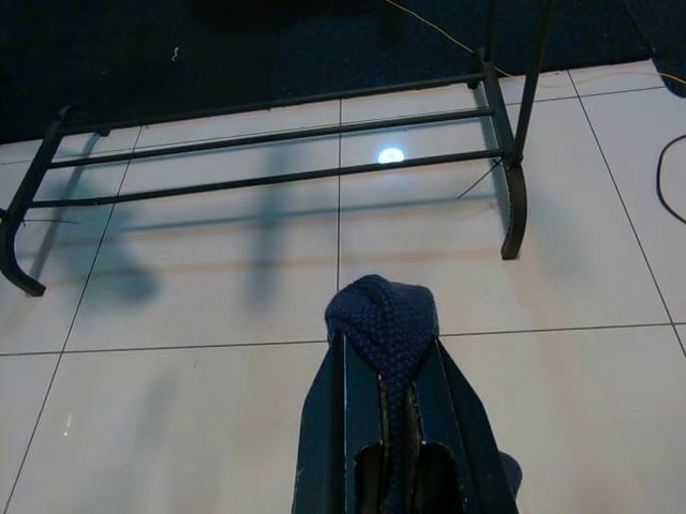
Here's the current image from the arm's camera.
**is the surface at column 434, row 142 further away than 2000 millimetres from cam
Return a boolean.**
False

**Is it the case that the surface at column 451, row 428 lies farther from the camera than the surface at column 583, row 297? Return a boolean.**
False

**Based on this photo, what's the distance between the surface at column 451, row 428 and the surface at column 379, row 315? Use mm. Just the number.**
25

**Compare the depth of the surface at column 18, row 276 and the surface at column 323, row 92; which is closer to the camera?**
surface at column 18, row 276

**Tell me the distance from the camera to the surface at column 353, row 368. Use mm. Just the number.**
81

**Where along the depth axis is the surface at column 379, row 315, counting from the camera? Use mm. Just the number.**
87

